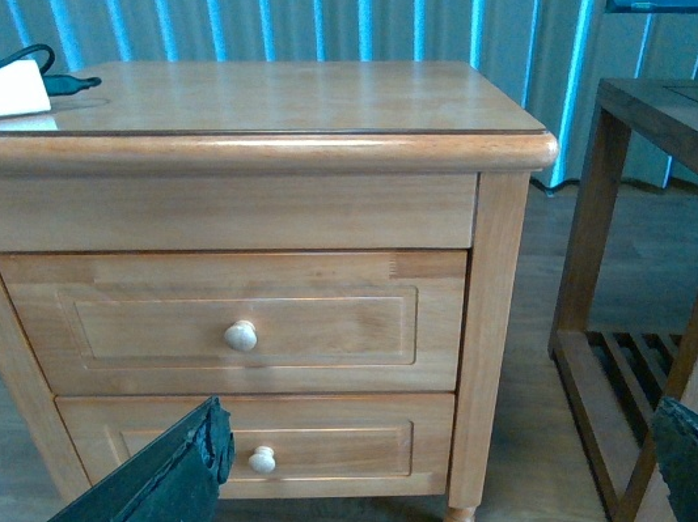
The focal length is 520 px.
In normalised coordinates running from -1 at the right edge to +1 at the left edge, is the pale knob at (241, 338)'s horizontal coordinate positive or negative?
Positive.
If one arm comes in from the left edge of the photo and another from the right, which arm is nearer to the drawer at (121, 325), left or right?
Left.
If a spotlight crossed the photo starting at the right edge, would it light the drawer at (121, 325) after or before lighting the centre?
After.
